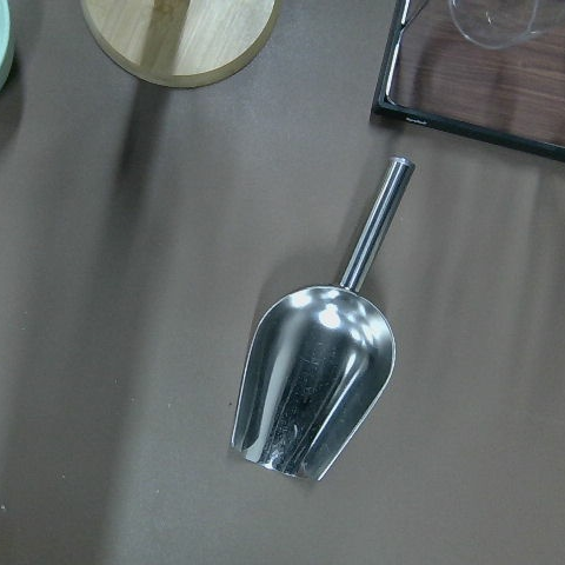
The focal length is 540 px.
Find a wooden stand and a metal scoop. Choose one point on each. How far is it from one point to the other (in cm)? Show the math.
Wooden stand: pixel (188, 44), depth ≈ 39.8 cm
Metal scoop: pixel (319, 365), depth ≈ 38.4 cm
Difference in the image plane ≈ 25.1 cm
Depth difference = 39.8 − 38.4 = 1.4 cm
Straight-line distance = √(difference in the image plane² + depth difference²) = √(25.1² + 1.4²) = 25.1 cm
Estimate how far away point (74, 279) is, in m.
0.403
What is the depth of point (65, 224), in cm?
40.3
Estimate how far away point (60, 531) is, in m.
0.401
